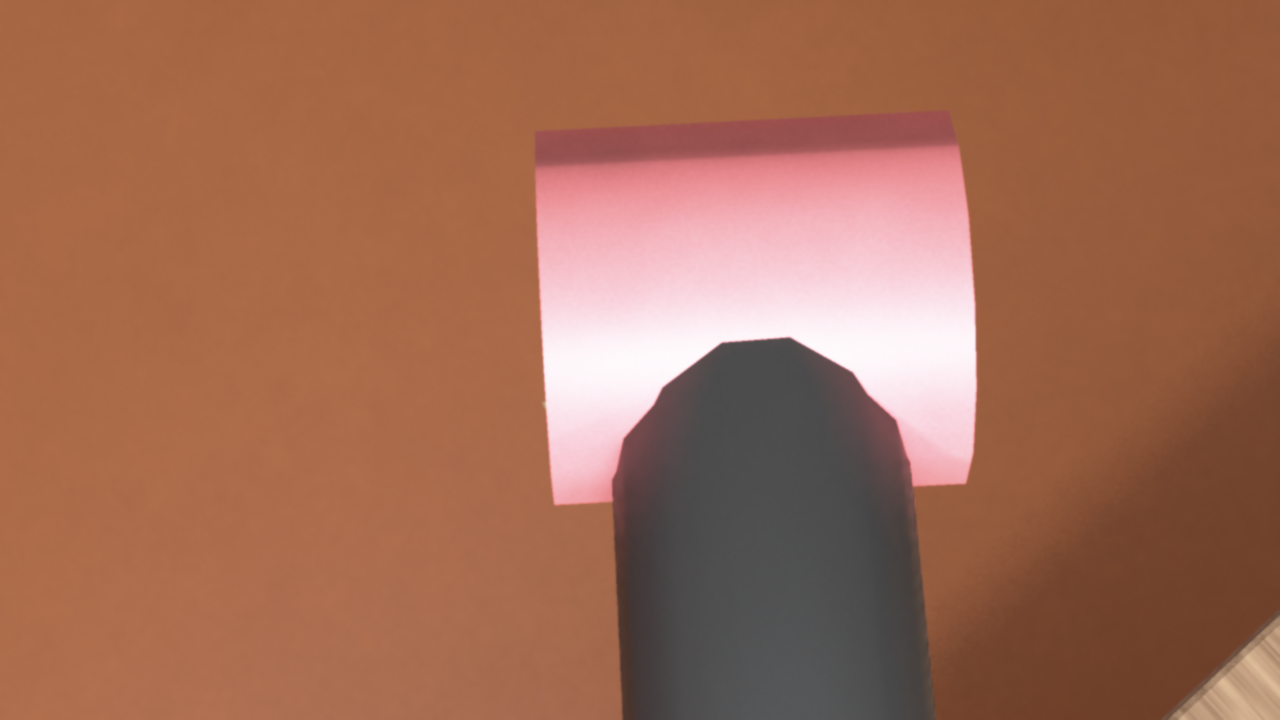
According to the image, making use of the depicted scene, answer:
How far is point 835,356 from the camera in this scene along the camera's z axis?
61.3cm

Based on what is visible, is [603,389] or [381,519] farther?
[381,519]

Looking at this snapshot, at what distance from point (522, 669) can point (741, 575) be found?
4.206 ft

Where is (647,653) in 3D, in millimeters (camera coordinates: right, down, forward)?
(1, 54, 594)

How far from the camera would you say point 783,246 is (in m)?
0.612

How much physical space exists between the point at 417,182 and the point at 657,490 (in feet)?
4.328

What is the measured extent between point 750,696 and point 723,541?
0.032 m

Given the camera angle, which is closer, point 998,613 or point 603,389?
point 603,389

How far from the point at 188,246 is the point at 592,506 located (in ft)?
0.937

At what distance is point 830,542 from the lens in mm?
592

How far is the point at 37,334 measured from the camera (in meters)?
1.895

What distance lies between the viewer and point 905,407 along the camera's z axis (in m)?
0.618

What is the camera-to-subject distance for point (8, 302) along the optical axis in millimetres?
1898

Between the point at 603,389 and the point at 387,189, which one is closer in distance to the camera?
the point at 603,389

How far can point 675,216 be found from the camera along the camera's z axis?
615mm

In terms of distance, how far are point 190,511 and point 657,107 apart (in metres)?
0.365

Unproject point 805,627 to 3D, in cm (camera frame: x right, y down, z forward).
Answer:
(3.0, 4.8, 58.2)

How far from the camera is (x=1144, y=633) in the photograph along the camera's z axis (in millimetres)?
1862

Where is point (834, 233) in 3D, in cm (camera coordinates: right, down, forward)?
(3.7, -2.4, 61.3)

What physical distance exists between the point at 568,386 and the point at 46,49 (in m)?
1.370

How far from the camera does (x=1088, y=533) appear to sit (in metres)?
1.873
